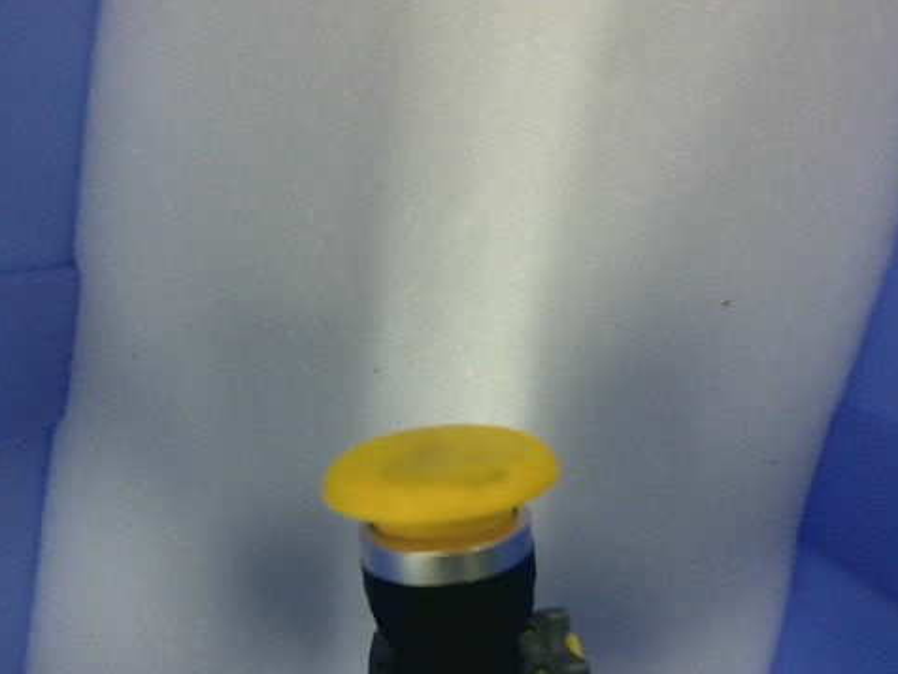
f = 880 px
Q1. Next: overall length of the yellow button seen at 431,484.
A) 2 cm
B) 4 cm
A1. B)

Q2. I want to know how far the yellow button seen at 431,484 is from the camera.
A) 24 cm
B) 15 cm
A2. B)

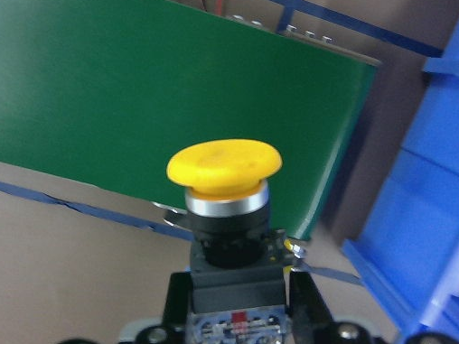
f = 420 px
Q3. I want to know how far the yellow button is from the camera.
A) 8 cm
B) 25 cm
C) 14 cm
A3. C)

